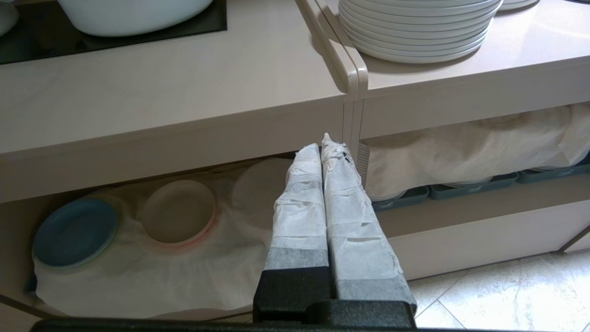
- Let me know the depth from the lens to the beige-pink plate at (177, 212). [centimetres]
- 80.1 centimetres.
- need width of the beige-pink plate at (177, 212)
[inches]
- Looks like 7.7 inches.
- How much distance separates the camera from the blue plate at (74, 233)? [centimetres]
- 77.8 centimetres, roughly.
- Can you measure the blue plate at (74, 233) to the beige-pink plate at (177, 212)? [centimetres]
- 27.4 centimetres or so.
